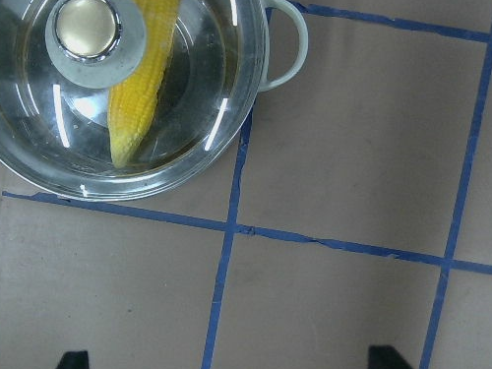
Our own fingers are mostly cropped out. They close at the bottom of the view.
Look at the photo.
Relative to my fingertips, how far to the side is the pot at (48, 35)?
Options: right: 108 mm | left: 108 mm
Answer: left: 108 mm
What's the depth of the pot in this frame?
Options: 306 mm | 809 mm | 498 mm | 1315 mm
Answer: 306 mm
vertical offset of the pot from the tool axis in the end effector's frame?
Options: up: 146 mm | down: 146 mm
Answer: up: 146 mm
